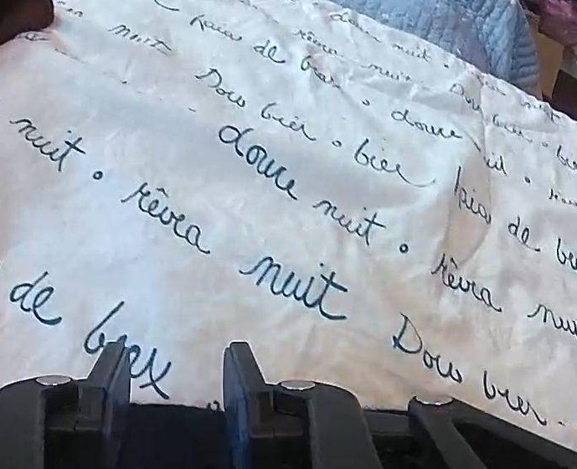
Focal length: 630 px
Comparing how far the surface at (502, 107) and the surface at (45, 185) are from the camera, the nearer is the surface at (45, 185).
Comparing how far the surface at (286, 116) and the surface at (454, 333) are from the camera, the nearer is the surface at (454, 333).
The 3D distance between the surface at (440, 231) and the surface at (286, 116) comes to 11.4 cm.
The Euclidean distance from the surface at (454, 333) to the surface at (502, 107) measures 27.0 cm.
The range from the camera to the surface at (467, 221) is 34.0 cm.
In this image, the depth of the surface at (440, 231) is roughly 31.9 cm.
